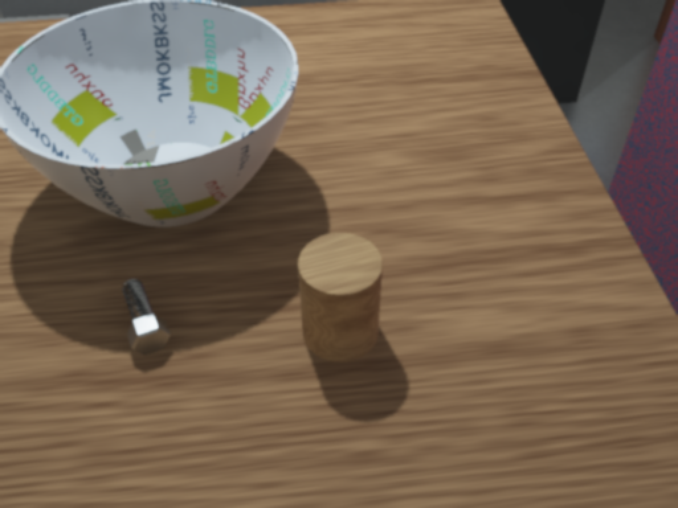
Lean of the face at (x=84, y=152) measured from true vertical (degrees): 36
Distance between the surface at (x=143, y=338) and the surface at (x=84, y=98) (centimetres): 25.8
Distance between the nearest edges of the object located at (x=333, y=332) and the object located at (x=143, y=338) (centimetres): 9.5
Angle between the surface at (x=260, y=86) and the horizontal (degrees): 62
